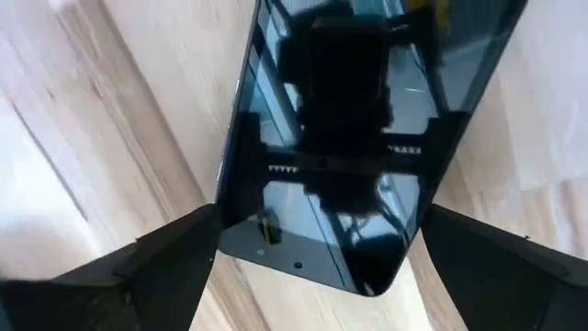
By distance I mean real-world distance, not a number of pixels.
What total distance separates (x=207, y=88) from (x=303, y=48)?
2.39 inches

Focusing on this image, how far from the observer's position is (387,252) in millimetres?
101

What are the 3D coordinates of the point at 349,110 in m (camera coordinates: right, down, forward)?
(0.016, -0.017, 0.090)

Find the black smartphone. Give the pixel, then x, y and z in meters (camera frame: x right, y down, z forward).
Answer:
[354, 138], at (0.018, -0.009, 0.092)

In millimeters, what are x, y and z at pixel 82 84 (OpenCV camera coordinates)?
(-102, -40, 140)

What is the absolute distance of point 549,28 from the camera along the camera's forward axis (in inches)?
4.23

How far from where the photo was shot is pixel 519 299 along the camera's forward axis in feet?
0.215

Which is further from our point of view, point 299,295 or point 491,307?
point 299,295

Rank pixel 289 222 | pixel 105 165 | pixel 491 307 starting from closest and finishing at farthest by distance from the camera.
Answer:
pixel 491 307
pixel 289 222
pixel 105 165

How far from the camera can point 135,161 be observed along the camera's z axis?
14.1 centimetres

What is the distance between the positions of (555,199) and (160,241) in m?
0.144

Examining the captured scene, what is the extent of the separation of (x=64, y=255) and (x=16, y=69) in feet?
0.313

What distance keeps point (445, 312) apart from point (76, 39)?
0.208 m

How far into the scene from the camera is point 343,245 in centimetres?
10.3

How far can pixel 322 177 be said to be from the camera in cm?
9.8

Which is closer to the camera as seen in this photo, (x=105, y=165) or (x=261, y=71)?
(x=261, y=71)

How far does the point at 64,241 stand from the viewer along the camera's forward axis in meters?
0.153

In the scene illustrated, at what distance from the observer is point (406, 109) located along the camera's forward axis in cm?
8.7
